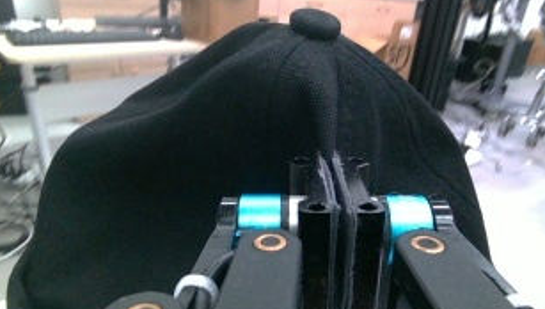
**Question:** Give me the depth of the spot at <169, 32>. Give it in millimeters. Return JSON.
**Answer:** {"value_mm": 1461}

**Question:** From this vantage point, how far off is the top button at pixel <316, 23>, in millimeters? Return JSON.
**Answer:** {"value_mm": 161}

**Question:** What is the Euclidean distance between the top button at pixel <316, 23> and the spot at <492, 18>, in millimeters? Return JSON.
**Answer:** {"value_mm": 3729}

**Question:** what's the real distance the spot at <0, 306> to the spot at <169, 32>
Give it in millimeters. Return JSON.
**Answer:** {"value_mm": 1282}

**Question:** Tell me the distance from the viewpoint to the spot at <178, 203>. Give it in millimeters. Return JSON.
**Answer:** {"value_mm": 150}

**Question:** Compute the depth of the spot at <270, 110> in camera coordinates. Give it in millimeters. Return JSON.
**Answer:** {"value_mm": 133}

